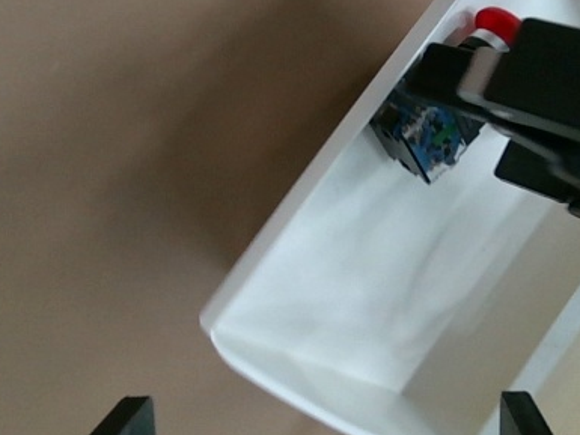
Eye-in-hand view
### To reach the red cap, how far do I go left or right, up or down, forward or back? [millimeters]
Looks like 69 millimetres right, 130 millimetres up and 119 millimetres forward.

